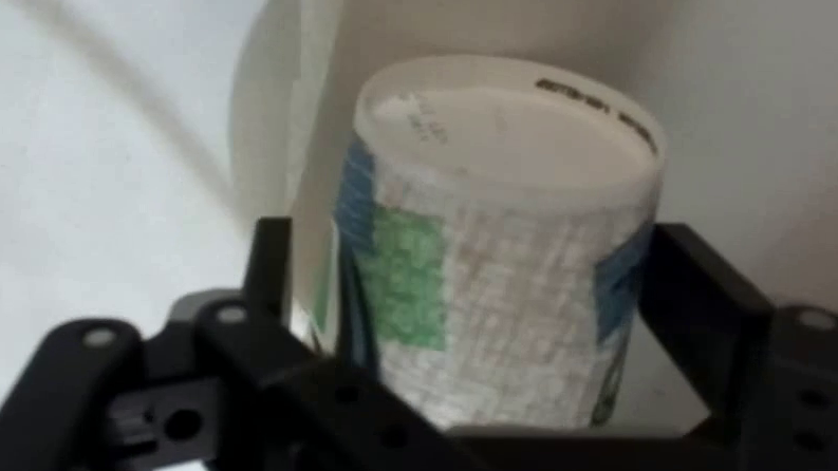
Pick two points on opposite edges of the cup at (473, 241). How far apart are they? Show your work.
True size ~ 5.7 cm
Edges: (335, 214), (638, 275)
Size in pixels = sqrt((638 - 335)**2 + (275 - 214)**2) = 309 px
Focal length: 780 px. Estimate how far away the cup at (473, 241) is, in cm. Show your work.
Depth = focal length * true size / size in pixels = 780 * 5.7 / 309 = 14.4 cm
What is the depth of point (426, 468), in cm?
8.0
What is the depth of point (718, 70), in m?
0.179
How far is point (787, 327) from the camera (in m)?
0.118
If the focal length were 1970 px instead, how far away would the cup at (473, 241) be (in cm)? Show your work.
Depth = focal length * true size / size in pixels = 1970 * 5.7 / 309 = 36.3 cm
